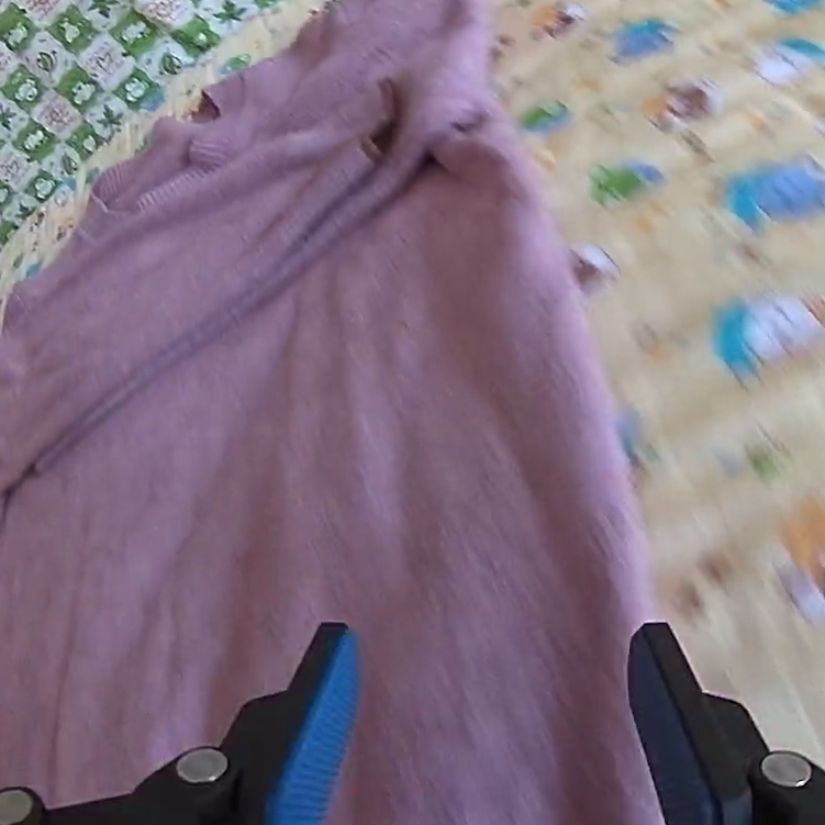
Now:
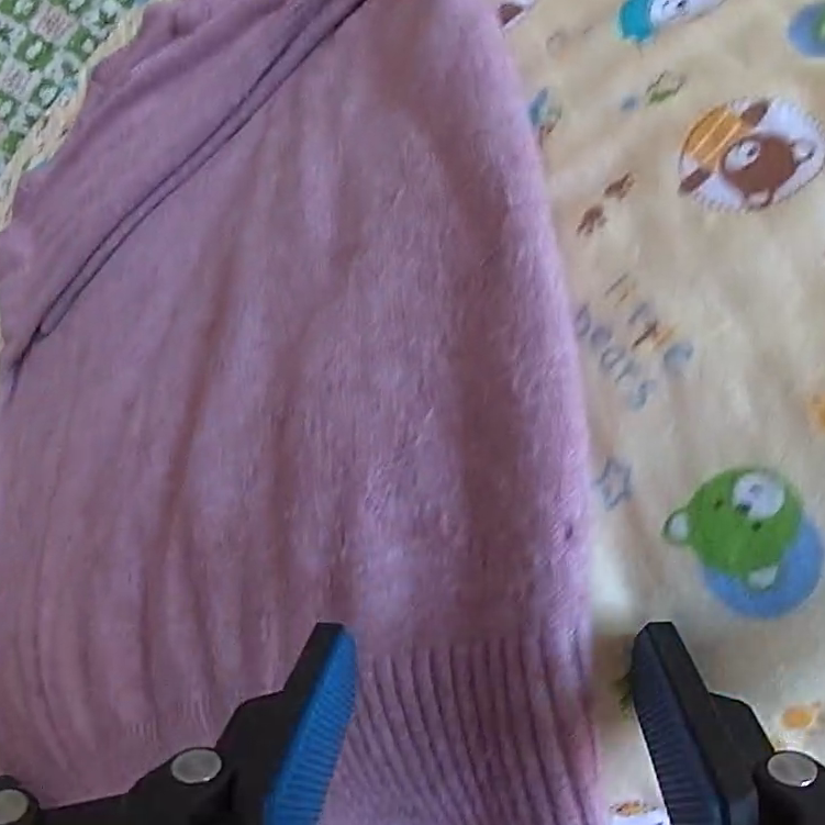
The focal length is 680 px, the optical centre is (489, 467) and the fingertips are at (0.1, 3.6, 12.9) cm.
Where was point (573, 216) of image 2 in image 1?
[674, 591]
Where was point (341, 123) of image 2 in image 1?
[395, 361]
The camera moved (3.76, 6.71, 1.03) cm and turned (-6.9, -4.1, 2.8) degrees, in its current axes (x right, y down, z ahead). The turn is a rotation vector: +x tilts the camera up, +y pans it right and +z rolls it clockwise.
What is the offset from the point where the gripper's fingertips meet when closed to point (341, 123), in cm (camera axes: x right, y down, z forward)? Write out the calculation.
In image 1: (395, 361)
Lens distortion: too large to triangulate
Depth ≈ 23.3 cm
Right of the camera ≈ -5.7 cm
Down from the camera ≈ -13.2 cm
Offset = (right, down, depth) - fingertips = (-5.7, -13.2, 23.3) - (0.1, 3.6, 12.9) = (-5.8, -16.8, 10.4) cm
If I closed now, would that point be between the fingertips? no
